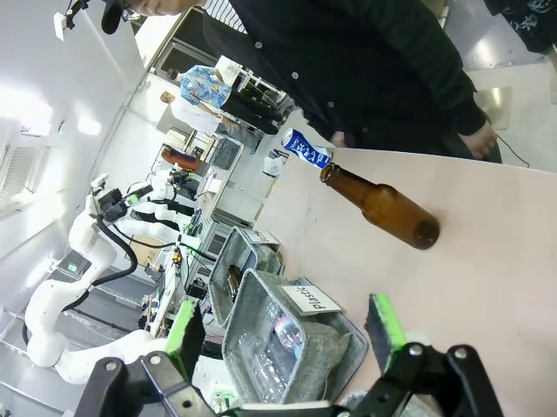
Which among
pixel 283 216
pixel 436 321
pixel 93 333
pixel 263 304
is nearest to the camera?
pixel 436 321

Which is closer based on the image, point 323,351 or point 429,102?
point 323,351

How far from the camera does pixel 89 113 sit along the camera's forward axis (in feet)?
11.427

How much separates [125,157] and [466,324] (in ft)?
19.277

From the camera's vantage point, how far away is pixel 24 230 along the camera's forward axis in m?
2.869

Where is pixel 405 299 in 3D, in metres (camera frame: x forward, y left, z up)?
(0.411, -0.179, -0.120)

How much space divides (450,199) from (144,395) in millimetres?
441

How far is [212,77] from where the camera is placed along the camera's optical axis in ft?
13.147

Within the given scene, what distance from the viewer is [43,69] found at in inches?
78.54

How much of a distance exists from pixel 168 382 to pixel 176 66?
6275 millimetres

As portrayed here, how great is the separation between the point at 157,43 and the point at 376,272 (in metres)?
5.763

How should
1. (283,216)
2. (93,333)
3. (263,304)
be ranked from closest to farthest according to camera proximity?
(263,304) < (283,216) < (93,333)

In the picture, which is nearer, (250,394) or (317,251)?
(250,394)

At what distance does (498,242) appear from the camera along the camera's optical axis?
0.314 meters

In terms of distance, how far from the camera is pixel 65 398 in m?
2.496

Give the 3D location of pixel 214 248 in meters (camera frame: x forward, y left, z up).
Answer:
(2.410, 0.502, -0.264)

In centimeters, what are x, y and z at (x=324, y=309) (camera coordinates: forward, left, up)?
(50.1, -7.5, -15.7)

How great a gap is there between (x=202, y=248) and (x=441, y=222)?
1.992m

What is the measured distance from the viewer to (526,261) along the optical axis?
0.271m

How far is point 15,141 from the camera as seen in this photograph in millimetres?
2042

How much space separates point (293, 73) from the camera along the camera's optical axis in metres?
0.640

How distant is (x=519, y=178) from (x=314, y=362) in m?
0.364

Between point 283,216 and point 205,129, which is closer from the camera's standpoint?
point 283,216
